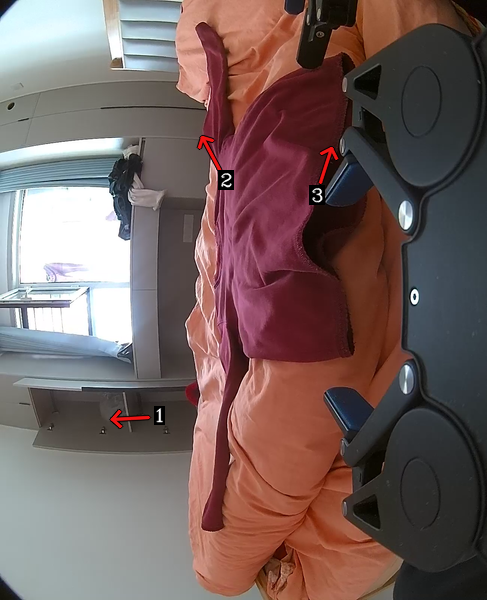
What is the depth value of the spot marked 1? Approximately 204 centimeters.
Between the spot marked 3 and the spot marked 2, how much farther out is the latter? About 160 centimeters.
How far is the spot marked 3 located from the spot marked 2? About 197 centimeters, straight-line.
